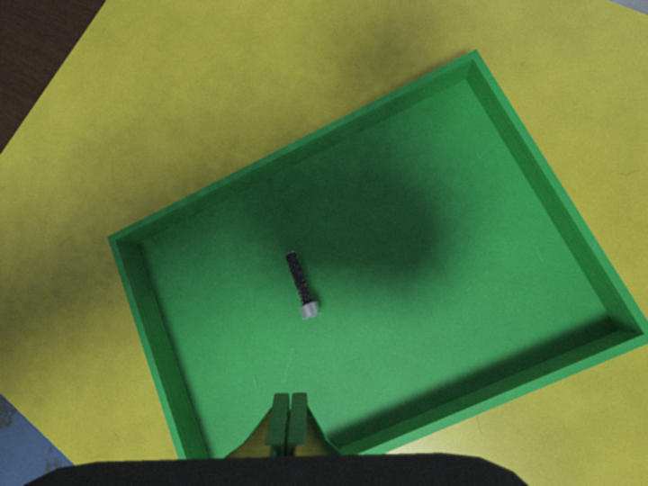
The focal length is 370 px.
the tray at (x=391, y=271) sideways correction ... Right: 2.2 in.
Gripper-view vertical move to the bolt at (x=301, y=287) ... Up.
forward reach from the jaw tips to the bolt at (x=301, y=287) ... 4.2 in.
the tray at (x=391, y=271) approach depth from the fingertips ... 4.2 in.
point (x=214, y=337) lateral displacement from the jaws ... Left: 2.3 in.
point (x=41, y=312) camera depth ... 10.7 in.
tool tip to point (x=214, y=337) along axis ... 4.5 in.
